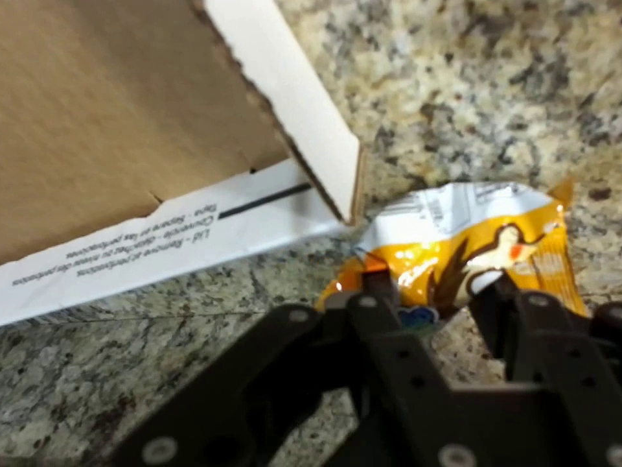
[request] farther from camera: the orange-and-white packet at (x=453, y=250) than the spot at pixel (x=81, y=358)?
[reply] No.
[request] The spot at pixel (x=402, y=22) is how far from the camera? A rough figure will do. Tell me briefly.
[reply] About 0.12 m.
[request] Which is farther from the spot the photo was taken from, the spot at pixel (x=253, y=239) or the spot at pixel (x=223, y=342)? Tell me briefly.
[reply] The spot at pixel (x=223, y=342) is farther.
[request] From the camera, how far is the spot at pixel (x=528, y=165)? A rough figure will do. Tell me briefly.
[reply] That's 0.15 m.
